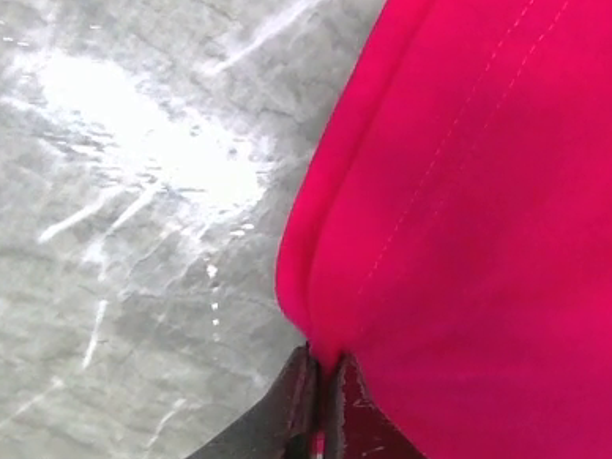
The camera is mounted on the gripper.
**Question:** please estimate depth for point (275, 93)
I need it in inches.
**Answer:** around 5.2 inches

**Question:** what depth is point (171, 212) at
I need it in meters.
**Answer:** around 0.142 meters

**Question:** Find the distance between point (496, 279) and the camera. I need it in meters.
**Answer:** around 0.136 meters

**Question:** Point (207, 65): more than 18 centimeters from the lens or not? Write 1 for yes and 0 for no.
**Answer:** 0

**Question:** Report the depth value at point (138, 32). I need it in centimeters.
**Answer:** around 13.1 centimeters

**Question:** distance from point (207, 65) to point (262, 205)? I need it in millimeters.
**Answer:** around 31 millimeters

